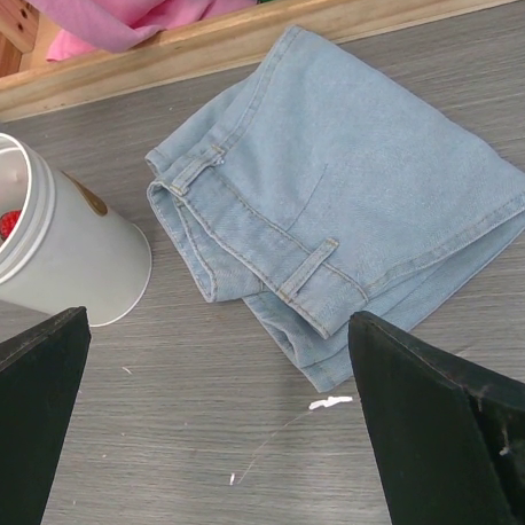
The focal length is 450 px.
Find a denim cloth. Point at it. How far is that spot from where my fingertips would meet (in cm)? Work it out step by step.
Where the fingertips would meet: at (216, 319), depth ~ 14.9 cm
Denim cloth: at (316, 197), depth ~ 35.4 cm
Forward = object depth - fingertip depth = 35.4 - 14.9 = 20.5 cm
Right of the fingertips ~ 7.6 cm
Down from the fingertips ~ -7.1 cm
Total distance = sqrt(forward**2 + right**2 + down**2) = sqrt(20.5**2 + 7.6**2 + (-7.1)**2) = 23.0 cm
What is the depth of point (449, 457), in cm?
8.3
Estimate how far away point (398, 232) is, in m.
0.314
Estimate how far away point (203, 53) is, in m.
0.427
